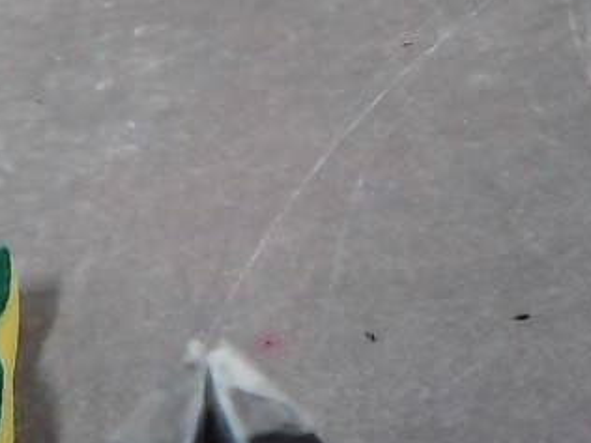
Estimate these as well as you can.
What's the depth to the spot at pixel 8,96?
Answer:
20.4 inches.
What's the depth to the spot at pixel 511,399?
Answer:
11.0 inches.
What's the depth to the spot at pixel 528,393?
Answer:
11.0 inches.
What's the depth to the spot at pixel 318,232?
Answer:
14.3 inches.
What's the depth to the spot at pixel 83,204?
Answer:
15.9 inches.
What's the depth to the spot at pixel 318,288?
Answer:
13.1 inches.
